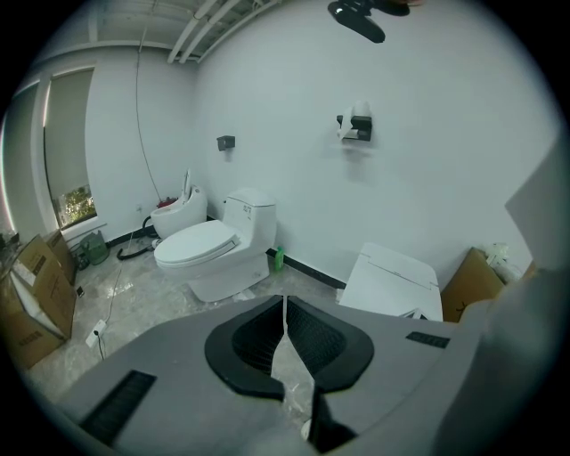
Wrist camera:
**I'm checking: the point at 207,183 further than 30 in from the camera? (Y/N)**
Y

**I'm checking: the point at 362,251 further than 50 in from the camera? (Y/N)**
N

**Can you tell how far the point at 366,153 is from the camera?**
About 24.2 in

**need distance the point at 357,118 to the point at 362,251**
About 25.9 in

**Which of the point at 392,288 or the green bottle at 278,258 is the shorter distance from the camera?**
The point at 392,288

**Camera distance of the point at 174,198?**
About 62.8 in

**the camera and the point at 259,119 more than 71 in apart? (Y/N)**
N

